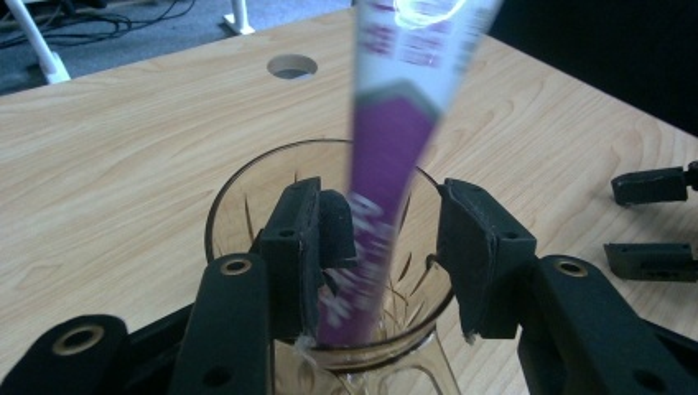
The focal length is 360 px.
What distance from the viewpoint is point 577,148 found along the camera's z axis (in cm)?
30.9

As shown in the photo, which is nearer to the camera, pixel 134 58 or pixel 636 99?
pixel 636 99

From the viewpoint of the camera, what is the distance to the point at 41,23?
1447mm

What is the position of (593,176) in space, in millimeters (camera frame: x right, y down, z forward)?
(200, -16, 287)

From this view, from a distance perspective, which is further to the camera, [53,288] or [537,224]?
[537,224]

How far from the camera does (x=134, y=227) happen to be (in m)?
0.217

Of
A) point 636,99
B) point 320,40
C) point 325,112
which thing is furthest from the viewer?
point 636,99

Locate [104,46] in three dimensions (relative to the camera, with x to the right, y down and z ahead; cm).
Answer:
(-96.1, -59.5, 139.9)

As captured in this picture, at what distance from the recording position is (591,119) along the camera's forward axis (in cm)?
34.3

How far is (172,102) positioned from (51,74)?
129.0 centimetres

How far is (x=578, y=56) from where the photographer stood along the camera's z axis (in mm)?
1073

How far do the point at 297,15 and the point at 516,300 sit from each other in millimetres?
1958

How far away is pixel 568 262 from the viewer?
7.0 centimetres

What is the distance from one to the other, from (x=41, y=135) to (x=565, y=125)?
43.5cm

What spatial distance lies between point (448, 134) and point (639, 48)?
1011mm

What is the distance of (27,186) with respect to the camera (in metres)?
0.230

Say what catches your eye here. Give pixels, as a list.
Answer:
- upright purple-and-white packet (382, 155)
- cut glass (247, 193)

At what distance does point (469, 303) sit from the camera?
8.2 cm
